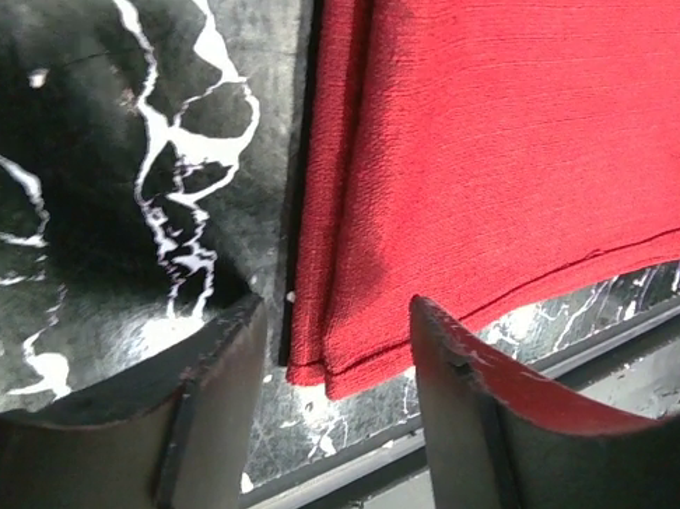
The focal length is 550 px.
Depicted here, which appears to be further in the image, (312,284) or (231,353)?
(312,284)

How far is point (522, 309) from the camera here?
0.765 ft

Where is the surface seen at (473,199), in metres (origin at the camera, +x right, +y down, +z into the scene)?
(0.042, -0.017, 0.169)

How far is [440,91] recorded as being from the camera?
0.138 m

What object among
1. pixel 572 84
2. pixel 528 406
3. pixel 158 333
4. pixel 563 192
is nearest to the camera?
pixel 528 406

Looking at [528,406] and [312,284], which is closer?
[528,406]

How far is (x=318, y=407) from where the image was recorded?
0.192m

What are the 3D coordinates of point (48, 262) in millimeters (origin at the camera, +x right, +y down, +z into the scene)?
(-62, 2, 115)

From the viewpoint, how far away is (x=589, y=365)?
12.78 inches

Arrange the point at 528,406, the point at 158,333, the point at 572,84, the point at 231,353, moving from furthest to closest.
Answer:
the point at 572,84, the point at 158,333, the point at 231,353, the point at 528,406

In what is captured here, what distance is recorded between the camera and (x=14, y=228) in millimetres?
108

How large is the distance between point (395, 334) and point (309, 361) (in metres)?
0.030

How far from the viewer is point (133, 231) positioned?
0.400 ft

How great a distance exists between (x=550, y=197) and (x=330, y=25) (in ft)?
0.364

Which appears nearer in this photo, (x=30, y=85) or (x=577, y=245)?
(x=30, y=85)

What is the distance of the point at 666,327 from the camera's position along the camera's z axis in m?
0.365

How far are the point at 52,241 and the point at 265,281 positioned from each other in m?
0.055

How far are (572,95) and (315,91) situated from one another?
9.2 centimetres

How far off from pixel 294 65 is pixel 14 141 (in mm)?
59

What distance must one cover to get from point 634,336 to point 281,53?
12.66 inches

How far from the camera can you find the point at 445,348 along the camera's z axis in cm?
10.6

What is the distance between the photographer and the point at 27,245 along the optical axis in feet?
0.365

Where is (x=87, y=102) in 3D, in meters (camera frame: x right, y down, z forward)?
(-0.048, -0.029, 0.103)
